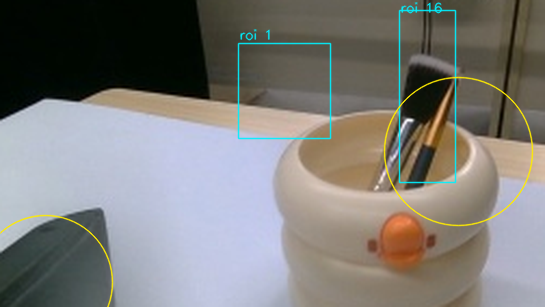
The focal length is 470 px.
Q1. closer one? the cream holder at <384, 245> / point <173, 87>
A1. The cream holder at <384, 245>

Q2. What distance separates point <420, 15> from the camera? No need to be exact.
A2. 5 ft

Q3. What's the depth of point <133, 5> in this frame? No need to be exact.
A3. 4 ft

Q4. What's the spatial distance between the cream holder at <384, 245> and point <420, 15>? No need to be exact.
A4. 4 ft

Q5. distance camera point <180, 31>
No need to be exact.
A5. 4 ft

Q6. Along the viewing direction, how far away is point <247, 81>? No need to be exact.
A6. 6 ft

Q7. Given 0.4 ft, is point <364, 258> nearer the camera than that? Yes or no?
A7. No

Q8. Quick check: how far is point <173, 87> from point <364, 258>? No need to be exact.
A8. 4 ft

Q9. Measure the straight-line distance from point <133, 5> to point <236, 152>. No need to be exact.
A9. 3 ft

